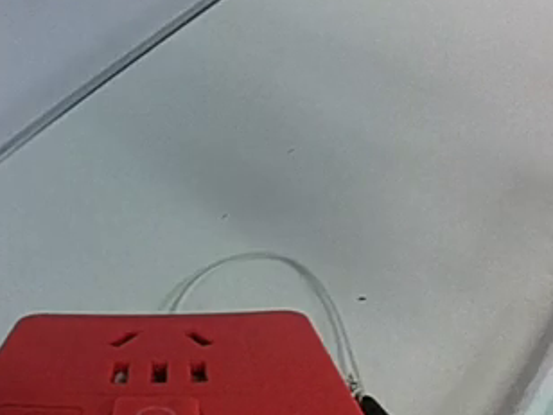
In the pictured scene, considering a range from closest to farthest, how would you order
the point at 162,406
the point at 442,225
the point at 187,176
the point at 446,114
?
the point at 162,406 < the point at 442,225 < the point at 187,176 < the point at 446,114

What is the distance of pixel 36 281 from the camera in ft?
1.354

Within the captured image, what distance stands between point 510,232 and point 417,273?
0.261 ft

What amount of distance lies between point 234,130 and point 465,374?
26.3 centimetres

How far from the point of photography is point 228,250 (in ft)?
1.403

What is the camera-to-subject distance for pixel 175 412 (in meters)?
0.080

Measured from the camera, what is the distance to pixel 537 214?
43.6 cm

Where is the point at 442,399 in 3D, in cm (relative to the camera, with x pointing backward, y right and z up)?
(-35.9, 10.4, -11.9)

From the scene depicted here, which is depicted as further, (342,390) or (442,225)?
(442,225)

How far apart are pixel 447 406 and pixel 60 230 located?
0.978 ft

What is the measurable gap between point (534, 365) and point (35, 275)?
0.346 m

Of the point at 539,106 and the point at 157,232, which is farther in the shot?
the point at 539,106

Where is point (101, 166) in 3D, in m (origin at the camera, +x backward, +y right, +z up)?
(-0.475, -0.140, 0.032)

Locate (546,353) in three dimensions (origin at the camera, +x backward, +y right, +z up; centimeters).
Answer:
(-36.9, 17.7, -9.7)

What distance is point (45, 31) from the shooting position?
0.483 meters

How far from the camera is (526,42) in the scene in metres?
0.552

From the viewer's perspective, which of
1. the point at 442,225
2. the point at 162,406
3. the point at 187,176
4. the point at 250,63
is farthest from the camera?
the point at 250,63

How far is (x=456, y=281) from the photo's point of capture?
0.408 metres

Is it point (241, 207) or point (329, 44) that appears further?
point (329, 44)

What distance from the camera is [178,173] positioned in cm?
46.9

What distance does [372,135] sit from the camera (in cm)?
48.7

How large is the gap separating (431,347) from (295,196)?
150mm

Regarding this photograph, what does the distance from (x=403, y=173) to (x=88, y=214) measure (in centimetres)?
24.0
